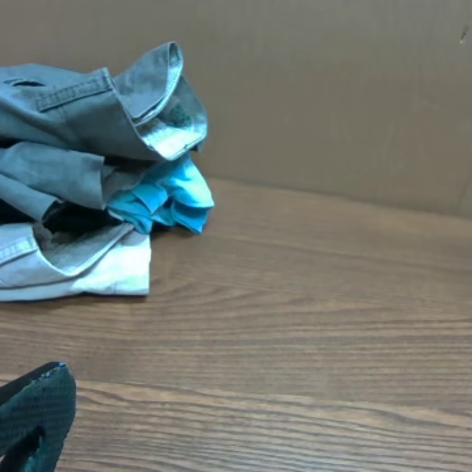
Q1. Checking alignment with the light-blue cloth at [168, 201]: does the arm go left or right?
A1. left

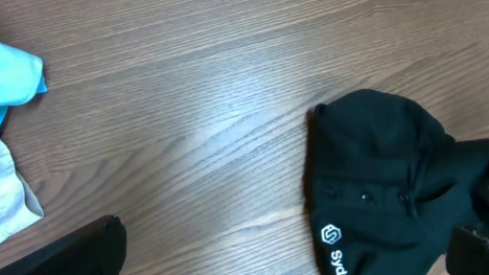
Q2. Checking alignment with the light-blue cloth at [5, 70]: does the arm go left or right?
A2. left

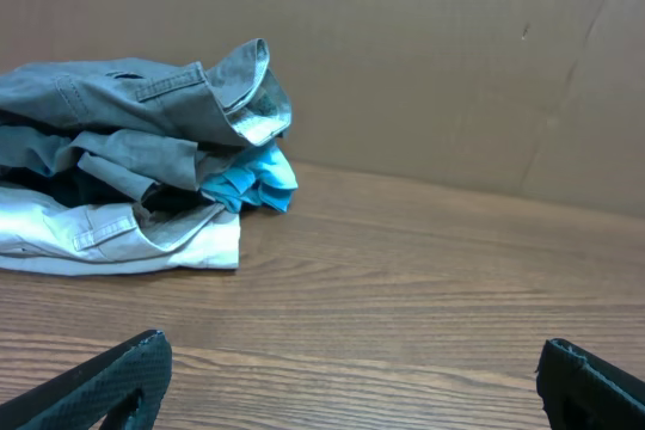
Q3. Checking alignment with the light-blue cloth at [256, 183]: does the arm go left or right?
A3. left

